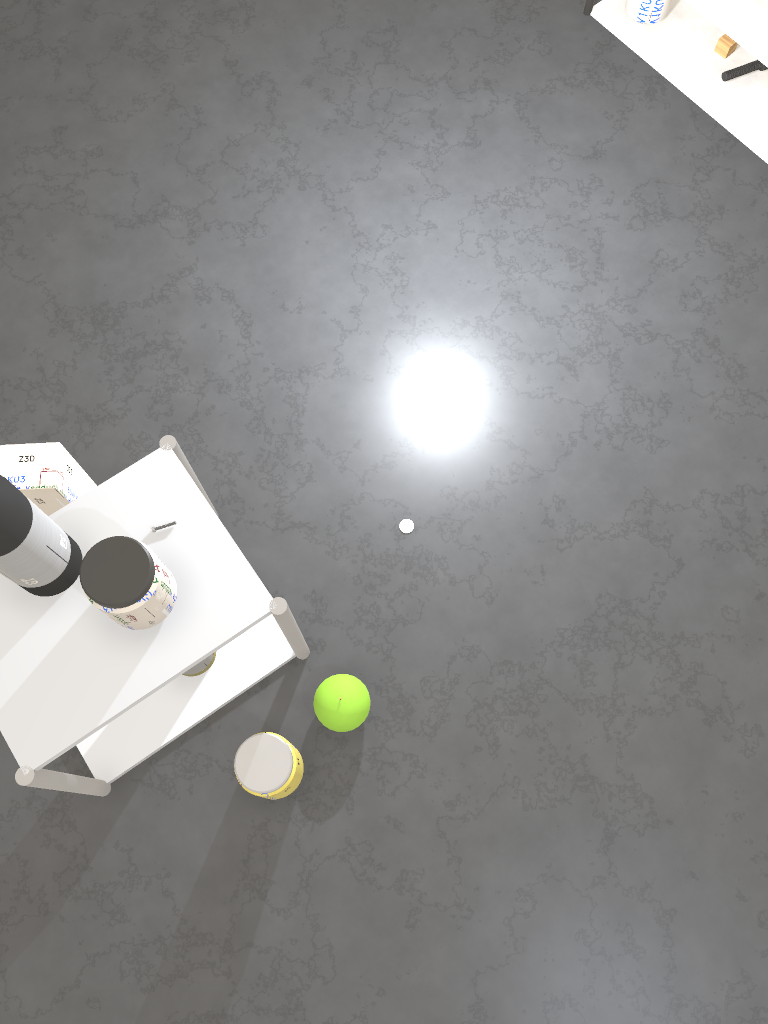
distance from the jar at 268,766 to the spot at pixel 3,486 - 18.6 in
range the spot at pixel 104,733 to the spot at pixel 649,901 - 29.2 in
estimated depth of the jar at 268,766 - 43.7 in
the spot at pixel 3,486 depth from viewpoint - 33.7 in
sensor-to-spot at pixel 649,901 distance - 45.7 in
